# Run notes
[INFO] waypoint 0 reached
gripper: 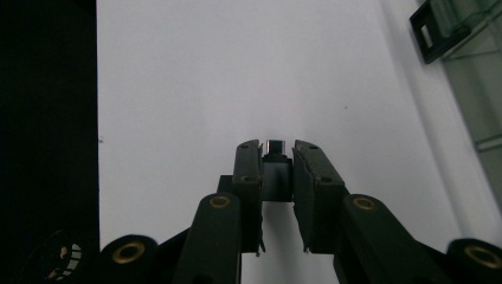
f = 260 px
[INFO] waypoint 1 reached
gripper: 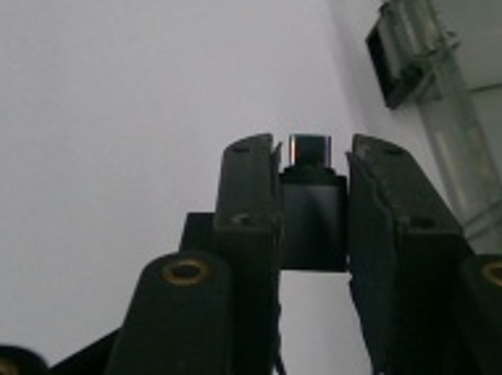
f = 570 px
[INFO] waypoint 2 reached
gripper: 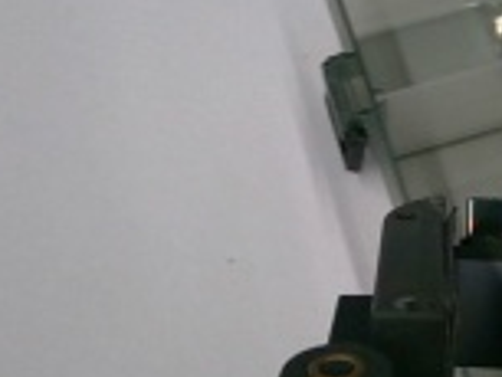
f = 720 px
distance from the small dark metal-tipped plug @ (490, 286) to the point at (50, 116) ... 19.6 cm
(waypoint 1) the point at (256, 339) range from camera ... 7.4 cm
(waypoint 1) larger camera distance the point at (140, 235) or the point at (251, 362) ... the point at (140, 235)
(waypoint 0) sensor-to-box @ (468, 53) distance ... 12.5 cm
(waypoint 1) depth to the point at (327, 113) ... 19.6 cm
